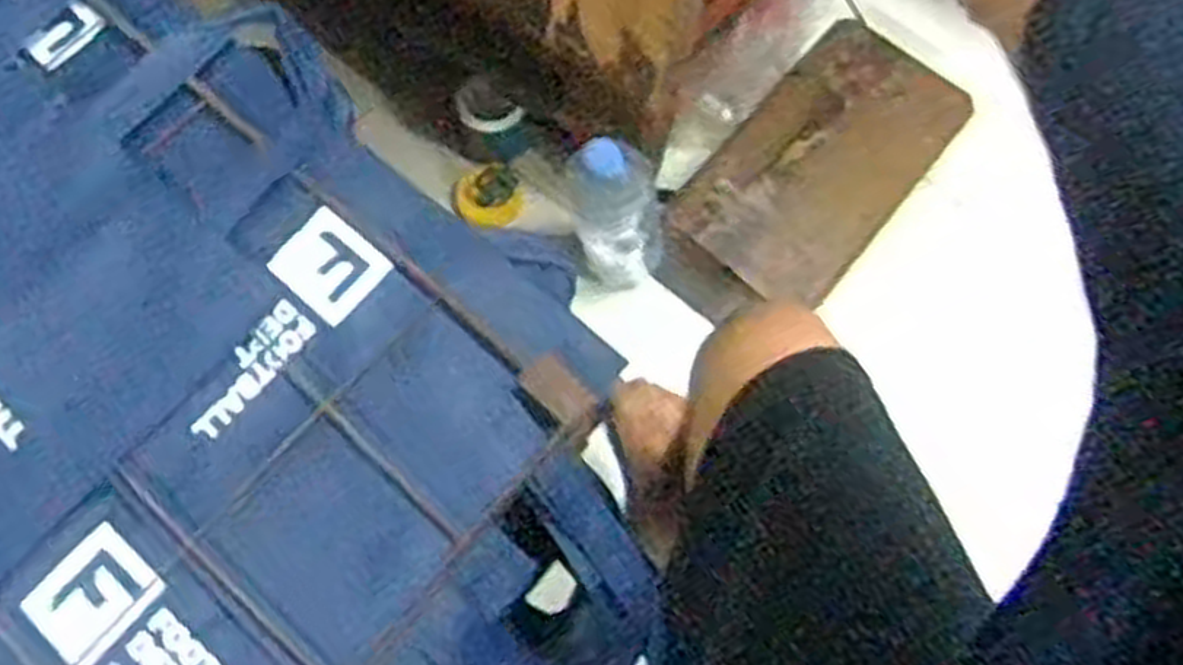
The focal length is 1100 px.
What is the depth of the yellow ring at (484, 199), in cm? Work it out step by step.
Edges: (451, 196), (524, 196)
True span ≈ 8.4 cm
Span in the image = 524 − 451 = 73 px
Distance = focal length × true span / span in the image = 1100 × 8.4 / 73 = 126.6 cm
